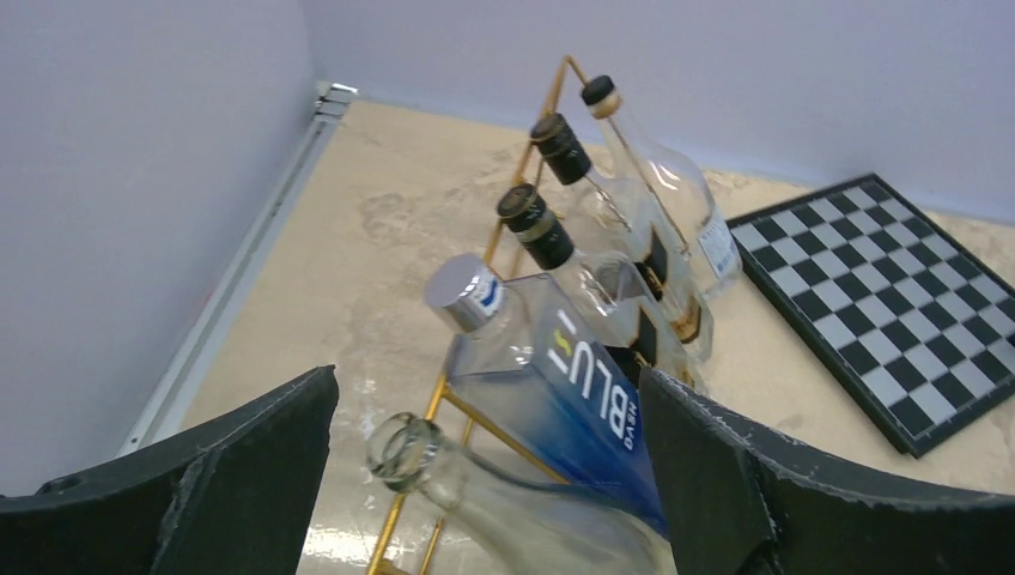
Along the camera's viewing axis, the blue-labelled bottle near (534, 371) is 24.7 cm out.
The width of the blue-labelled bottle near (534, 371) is 7.6 cm.
